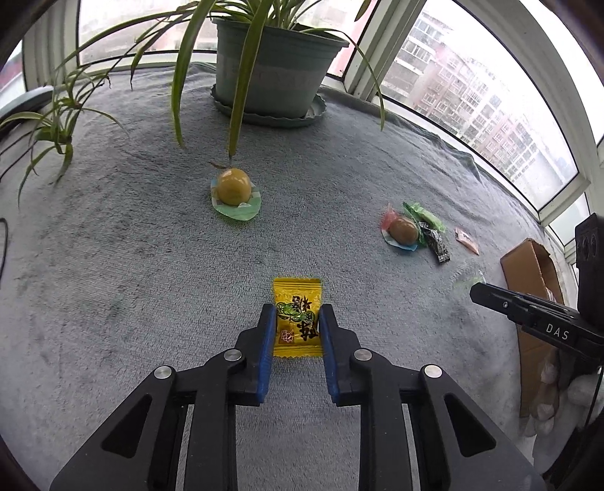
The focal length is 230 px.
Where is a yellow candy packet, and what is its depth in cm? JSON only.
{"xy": [298, 295], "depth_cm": 12.9}
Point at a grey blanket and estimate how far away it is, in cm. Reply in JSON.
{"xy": [151, 264], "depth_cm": 12.9}
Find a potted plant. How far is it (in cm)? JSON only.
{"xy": [276, 72], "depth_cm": 17.5}
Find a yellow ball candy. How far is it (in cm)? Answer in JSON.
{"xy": [234, 185], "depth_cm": 15.9}
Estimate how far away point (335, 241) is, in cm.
17.9
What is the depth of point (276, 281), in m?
0.134
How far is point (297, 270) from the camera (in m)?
0.158
